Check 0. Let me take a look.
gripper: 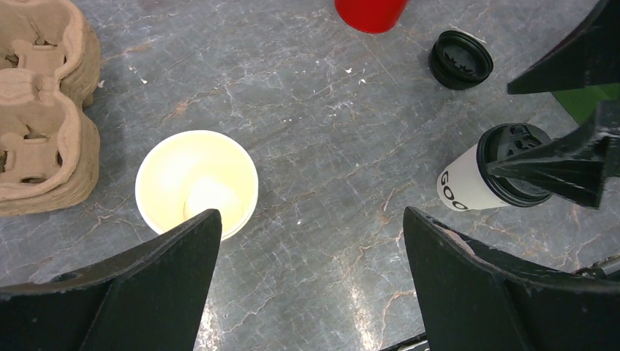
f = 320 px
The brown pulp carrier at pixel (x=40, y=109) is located 29.4 cm from the end effector's fingertips.
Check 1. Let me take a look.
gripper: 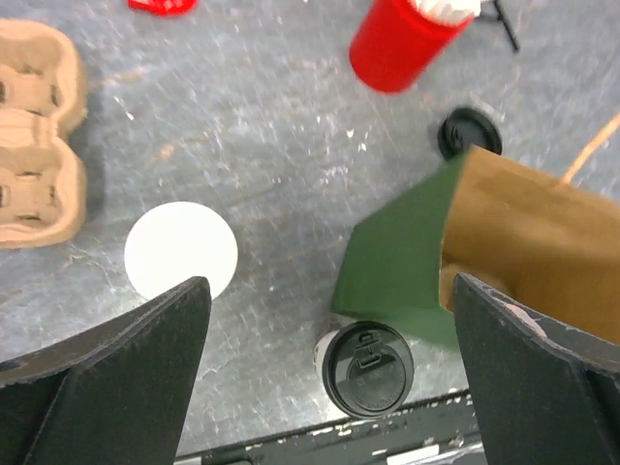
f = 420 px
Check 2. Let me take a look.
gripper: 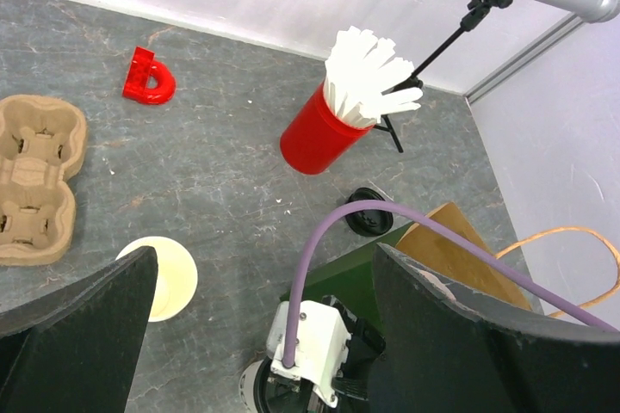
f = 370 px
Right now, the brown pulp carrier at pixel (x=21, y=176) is 40.0 cm from the gripper tips.
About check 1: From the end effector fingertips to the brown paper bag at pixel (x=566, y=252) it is 29.8 cm.
